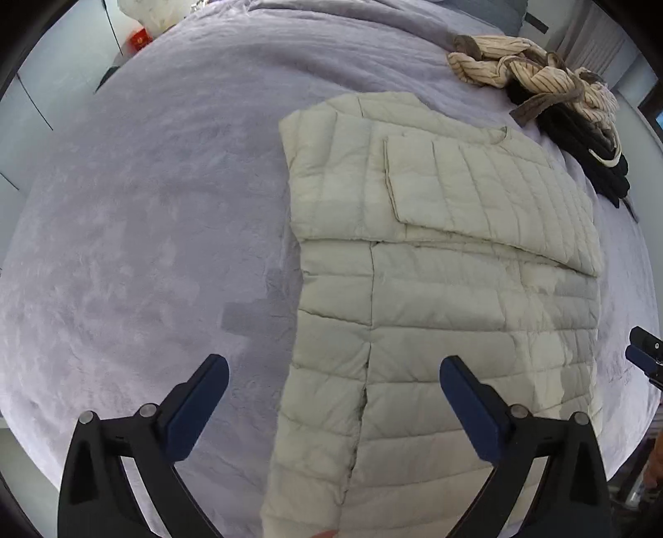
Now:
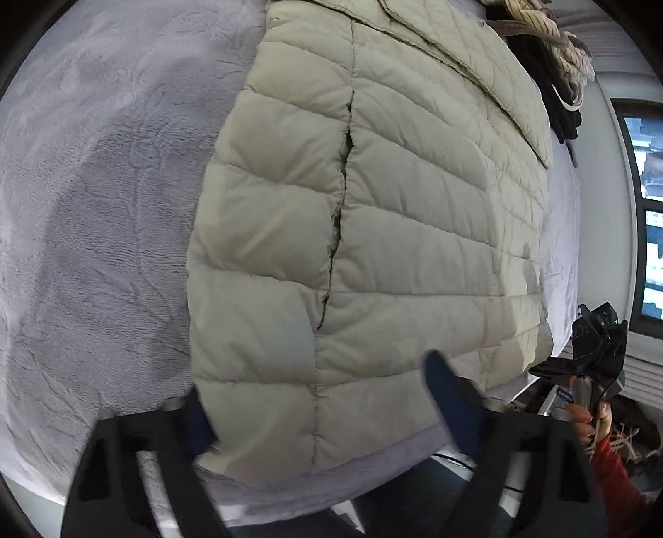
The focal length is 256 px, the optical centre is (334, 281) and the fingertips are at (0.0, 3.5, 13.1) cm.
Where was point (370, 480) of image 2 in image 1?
out of view
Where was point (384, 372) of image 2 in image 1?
[389, 527]
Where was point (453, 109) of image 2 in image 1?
[472, 307]
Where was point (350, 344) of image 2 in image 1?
[362, 512]
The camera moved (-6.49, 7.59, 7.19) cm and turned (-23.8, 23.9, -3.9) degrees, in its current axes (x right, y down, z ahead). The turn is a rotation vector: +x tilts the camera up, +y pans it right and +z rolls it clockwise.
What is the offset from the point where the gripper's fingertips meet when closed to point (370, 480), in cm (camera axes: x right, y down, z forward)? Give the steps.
Match in image 1: out of view, so can't triangulate
Estimated depth: about 13.9 cm
Right of the camera: about 2.6 cm
Down from the camera: about 14.1 cm
From the fingertips = (right, down, depth) - fingertips = (2.6, 14.1, 13.9) - (0.0, 3.5, 13.1) = (2.6, 10.6, 0.8) cm
If I closed now, would that point be between the fingertips? no
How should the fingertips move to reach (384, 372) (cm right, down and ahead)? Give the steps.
Match in image 1: (389, 527)
Lens distortion: too large to triangulate
Estimated depth: about 12.6 cm
Right of the camera: about 2.6 cm
Down from the camera: about 4.7 cm
From the fingertips = (right, down, depth) - fingertips = (2.6, 4.7, 12.6) - (0.0, 3.5, 13.1) = (2.6, 1.2, -0.5) cm
If I closed now, would that point be between the fingertips? maybe
